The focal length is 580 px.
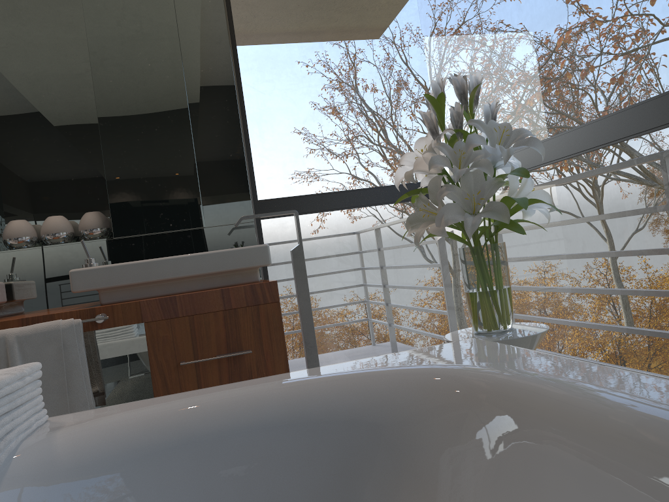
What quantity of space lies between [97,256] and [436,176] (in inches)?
63.2

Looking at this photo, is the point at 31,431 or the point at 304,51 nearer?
the point at 31,431

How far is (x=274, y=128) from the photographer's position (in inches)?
210

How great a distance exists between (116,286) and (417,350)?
126 centimetres

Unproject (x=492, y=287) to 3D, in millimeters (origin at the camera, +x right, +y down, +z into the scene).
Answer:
(453, 121, 1662)

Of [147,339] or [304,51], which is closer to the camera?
[147,339]

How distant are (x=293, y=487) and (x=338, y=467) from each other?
101 millimetres

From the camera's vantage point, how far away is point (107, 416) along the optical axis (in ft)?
3.95

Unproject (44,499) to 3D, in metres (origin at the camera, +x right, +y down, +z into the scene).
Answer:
(-0.51, 0.45, 1.01)

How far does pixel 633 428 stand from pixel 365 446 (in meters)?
0.56

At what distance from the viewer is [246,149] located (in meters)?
2.74

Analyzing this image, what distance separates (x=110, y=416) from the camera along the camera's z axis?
1200mm

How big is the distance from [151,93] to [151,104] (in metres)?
0.05

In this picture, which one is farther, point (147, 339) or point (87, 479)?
point (147, 339)

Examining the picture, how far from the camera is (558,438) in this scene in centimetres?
88

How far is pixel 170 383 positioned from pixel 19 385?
1062 millimetres

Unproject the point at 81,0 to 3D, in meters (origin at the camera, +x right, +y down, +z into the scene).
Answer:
(-1.22, -1.18, 2.79)

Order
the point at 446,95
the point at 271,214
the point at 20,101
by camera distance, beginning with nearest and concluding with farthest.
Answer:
1. the point at 271,214
2. the point at 20,101
3. the point at 446,95

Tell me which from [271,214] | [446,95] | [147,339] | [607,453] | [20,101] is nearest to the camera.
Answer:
[607,453]

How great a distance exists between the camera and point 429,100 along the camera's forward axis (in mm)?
1738

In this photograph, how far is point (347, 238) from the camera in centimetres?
536

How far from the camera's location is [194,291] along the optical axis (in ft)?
7.51

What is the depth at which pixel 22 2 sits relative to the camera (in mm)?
2724
